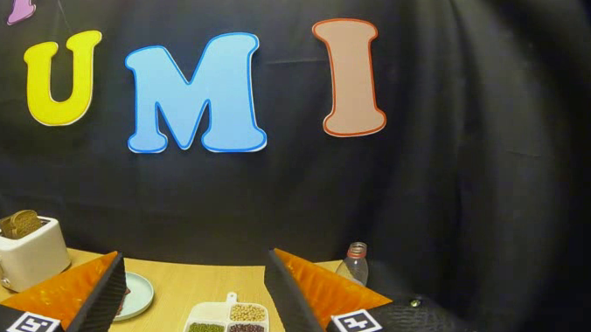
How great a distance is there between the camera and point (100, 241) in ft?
2.054

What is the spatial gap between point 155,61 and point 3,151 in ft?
2.111

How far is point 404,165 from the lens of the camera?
2.121ft

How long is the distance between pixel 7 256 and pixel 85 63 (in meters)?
0.598

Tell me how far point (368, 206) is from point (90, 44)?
33.83 inches

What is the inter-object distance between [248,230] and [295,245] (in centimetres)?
12.7

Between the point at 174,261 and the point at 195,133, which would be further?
the point at 174,261

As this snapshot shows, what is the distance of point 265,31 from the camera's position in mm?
564

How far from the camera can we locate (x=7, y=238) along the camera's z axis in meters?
0.351

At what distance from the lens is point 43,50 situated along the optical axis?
0.493 m

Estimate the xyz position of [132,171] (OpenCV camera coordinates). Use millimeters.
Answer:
(-392, 23, 597)

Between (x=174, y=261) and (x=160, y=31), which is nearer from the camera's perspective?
(x=160, y=31)

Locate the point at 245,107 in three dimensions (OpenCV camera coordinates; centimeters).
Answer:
(-10.5, -14.4, 58.6)

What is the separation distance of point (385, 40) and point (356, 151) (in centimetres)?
30.3

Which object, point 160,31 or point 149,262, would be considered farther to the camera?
point 149,262

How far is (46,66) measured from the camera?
50.7cm

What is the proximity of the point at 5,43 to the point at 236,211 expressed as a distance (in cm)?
99.4

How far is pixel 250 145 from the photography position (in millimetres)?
602

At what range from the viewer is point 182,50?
55.7 cm

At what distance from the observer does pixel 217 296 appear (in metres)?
0.549

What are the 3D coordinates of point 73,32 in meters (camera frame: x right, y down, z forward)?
(-0.586, -0.428, 0.508)
